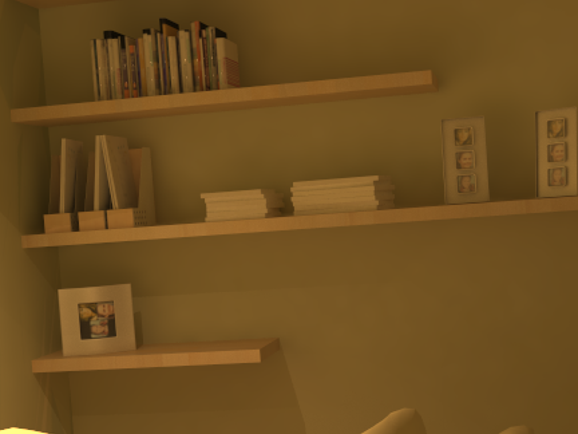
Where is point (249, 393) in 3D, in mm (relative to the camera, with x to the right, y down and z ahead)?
(-132, 590, 3954)

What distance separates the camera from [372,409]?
388cm

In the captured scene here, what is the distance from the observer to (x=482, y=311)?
380cm

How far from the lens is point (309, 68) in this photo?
12.8ft

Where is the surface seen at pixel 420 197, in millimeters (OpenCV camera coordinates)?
(425, -62, 3833)

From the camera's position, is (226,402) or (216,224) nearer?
(216,224)

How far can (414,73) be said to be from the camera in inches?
139

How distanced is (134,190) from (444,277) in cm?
106

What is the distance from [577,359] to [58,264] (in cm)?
176

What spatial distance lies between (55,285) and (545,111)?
1712 millimetres

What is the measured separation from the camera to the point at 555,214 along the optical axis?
3.75 metres

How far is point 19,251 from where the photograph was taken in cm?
375

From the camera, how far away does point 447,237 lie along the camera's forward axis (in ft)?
12.5

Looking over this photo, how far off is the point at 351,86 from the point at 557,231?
0.81 m

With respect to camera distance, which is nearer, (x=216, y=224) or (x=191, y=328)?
(x=216, y=224)

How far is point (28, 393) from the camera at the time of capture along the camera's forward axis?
3.74 metres

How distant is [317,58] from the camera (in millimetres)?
3887

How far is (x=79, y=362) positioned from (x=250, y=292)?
24.0 inches

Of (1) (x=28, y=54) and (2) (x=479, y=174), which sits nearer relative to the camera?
(2) (x=479, y=174)

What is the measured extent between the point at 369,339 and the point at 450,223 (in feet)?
1.51

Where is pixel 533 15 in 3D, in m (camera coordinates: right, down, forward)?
(0.76, -0.63, 3.75)
